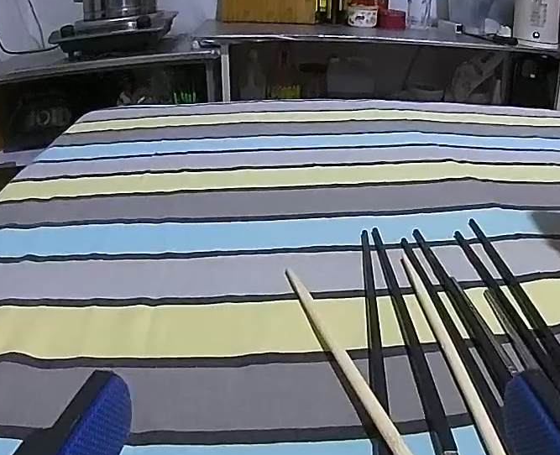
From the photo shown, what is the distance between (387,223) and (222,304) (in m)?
0.148

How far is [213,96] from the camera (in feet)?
4.361

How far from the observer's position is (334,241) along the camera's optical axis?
0.353 metres

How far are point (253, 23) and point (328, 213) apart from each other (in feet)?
4.436

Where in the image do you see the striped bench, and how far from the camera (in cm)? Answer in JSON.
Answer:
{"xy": [191, 235], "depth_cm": 36.6}

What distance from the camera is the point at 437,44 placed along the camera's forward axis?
4.174 ft

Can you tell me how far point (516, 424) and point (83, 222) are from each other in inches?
14.32

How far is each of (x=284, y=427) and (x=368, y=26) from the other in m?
1.544

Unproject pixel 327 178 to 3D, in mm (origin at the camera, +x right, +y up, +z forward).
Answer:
(42, 43, 453)

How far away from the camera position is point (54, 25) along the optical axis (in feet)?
5.342

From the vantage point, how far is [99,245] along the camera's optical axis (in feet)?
1.164

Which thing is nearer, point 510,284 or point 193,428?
point 193,428

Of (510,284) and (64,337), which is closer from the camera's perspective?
(64,337)

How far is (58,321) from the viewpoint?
0.279 metres

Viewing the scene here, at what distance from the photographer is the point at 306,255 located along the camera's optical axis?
0.339 metres

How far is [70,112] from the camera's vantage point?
1441 millimetres

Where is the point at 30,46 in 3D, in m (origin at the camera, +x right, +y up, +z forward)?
(-0.888, 0.632, 1.588)
